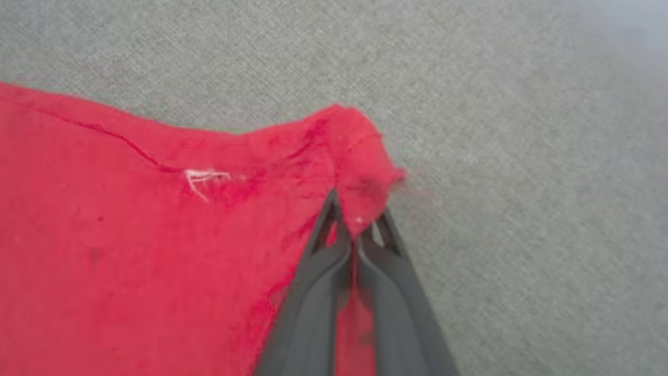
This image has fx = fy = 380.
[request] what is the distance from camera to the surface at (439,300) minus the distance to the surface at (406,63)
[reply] -3 centimetres.
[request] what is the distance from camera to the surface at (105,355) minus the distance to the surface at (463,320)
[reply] -3 centimetres.
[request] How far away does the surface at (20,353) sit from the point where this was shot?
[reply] 13 centimetres.
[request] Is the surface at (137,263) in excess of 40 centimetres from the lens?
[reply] No.
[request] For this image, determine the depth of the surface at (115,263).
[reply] 15 centimetres.
